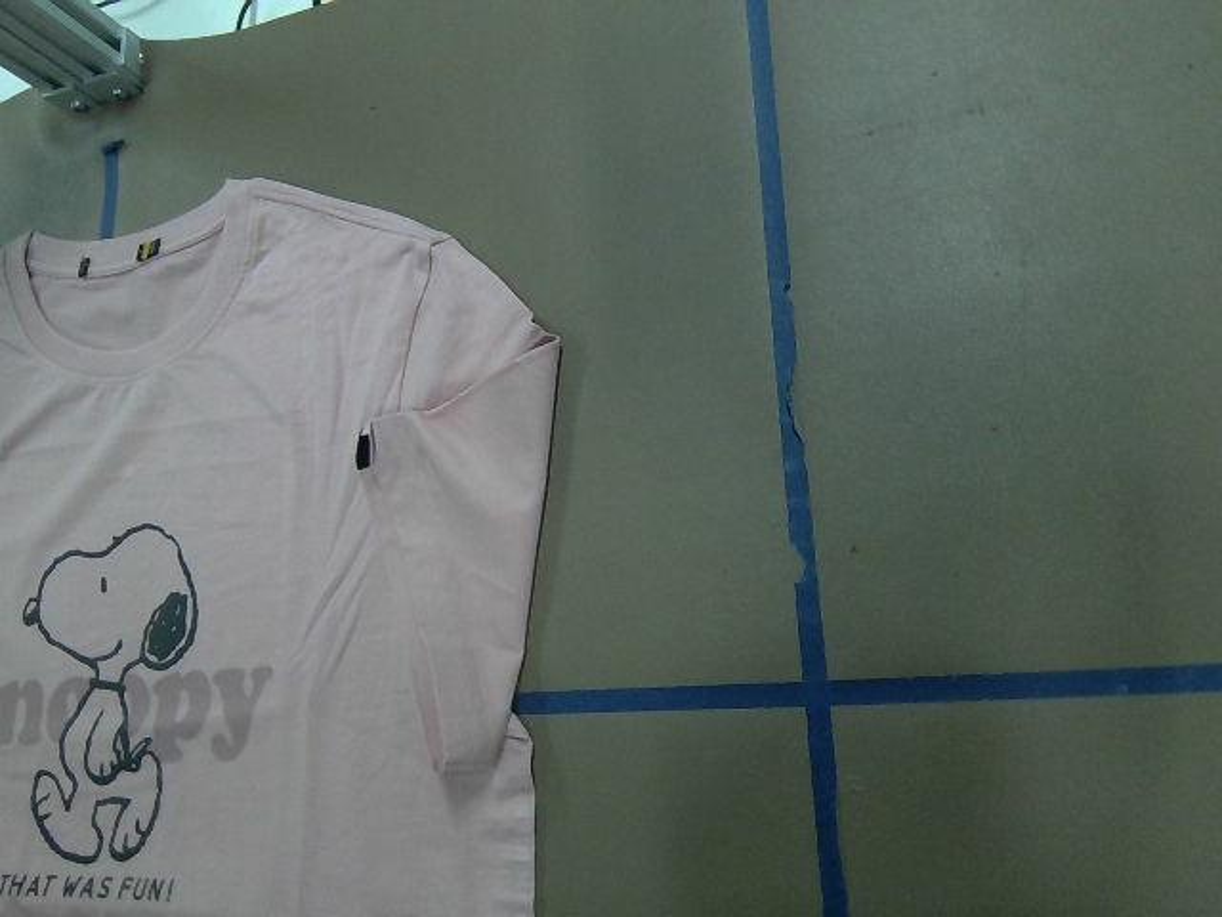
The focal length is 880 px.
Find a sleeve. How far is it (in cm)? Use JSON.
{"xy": [455, 476], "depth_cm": 42.5}
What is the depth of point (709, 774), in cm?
36.8
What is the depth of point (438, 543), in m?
0.420
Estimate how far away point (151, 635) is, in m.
0.469
